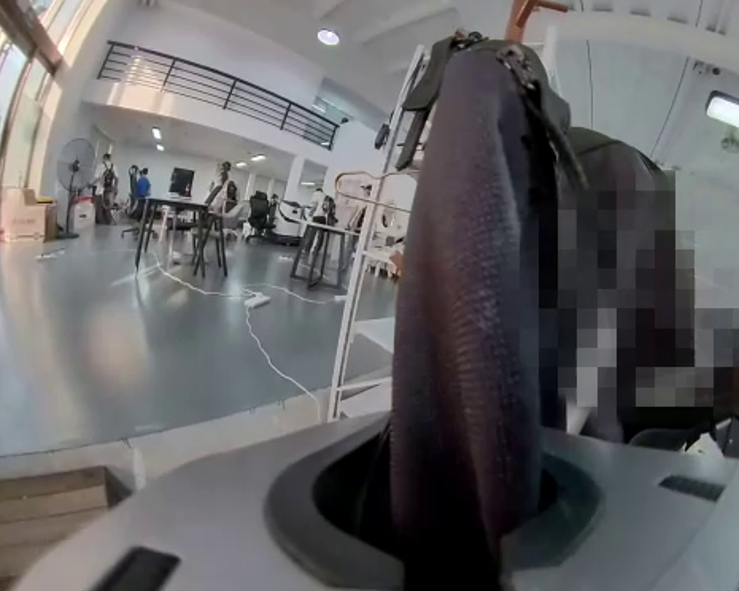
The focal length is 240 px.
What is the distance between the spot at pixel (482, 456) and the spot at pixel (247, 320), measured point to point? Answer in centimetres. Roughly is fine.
I get 199 centimetres.
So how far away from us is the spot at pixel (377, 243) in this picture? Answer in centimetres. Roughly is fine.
The spot at pixel (377, 243) sits about 109 centimetres away.
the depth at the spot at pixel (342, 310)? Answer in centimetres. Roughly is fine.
The depth is 244 centimetres.
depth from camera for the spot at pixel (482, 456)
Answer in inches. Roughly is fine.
Somewhere near 2 inches.
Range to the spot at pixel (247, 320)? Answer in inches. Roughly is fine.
71 inches from the camera.
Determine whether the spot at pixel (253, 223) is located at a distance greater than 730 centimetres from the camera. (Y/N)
N
